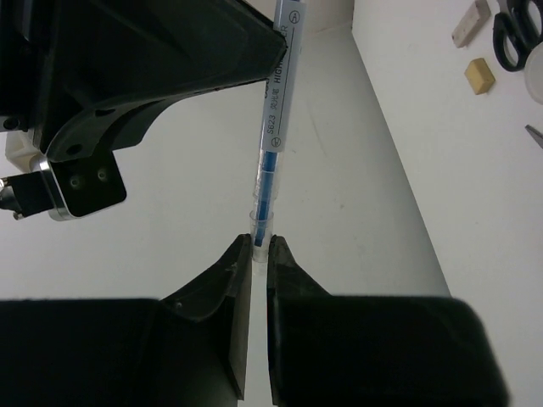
When the surface at [333, 59] and the surface at [249, 36] are compared by distance to the camera, the closer is the surface at [249, 36].
When the surface at [53, 122] and the surface at [220, 181] are compared by distance to the camera, the closer is the surface at [53, 122].
The camera is separated from the surface at [370, 99] by 82.9 centimetres.
The surface at [147, 289] lies at roughly 76.1 centimetres from the camera.
Along the camera's viewing axis, the surface at [296, 234] is 75.2 centimetres out.
Between the surface at [370, 99] and the surface at [249, 36], the distance is 79.5 centimetres.
